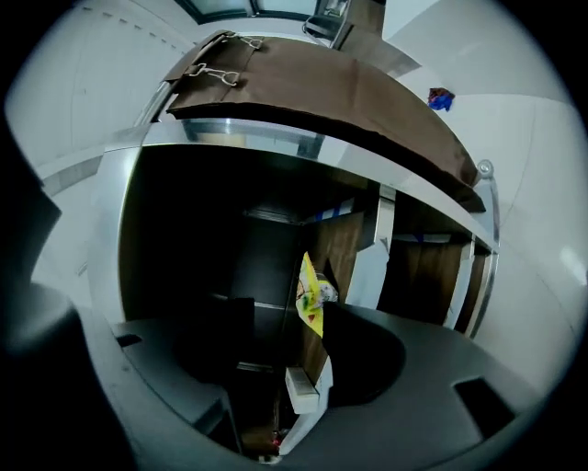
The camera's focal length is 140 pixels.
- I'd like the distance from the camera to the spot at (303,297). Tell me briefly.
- Roughly 0.166 metres from the viewpoint.
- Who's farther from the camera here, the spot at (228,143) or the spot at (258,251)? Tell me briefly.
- the spot at (258,251)
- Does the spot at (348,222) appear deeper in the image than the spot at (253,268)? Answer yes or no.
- no
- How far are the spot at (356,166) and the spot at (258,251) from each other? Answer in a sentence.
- It comes to 0.486 metres.
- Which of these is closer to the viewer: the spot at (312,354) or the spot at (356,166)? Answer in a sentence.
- The spot at (356,166) is closer to the camera.
